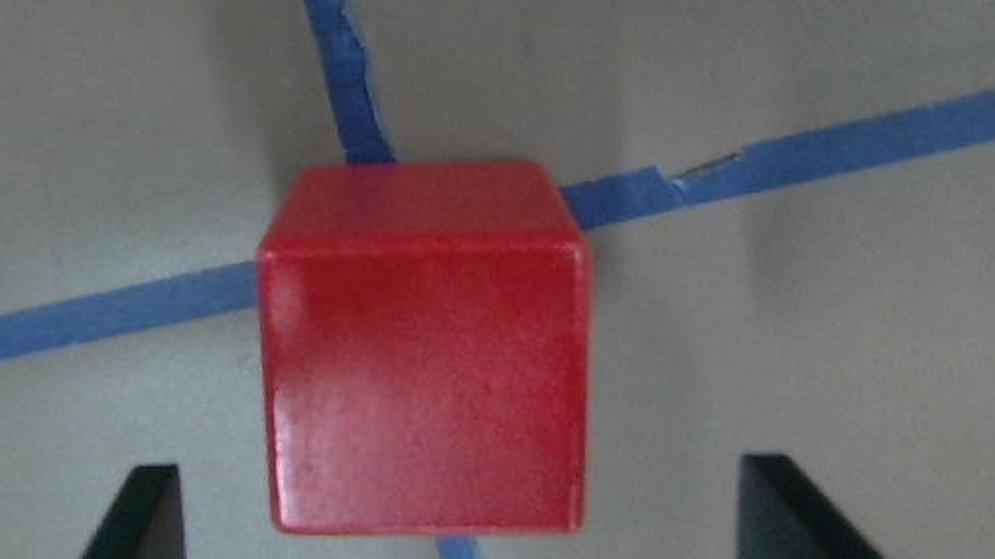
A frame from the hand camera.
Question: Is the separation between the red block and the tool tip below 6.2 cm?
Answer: Yep

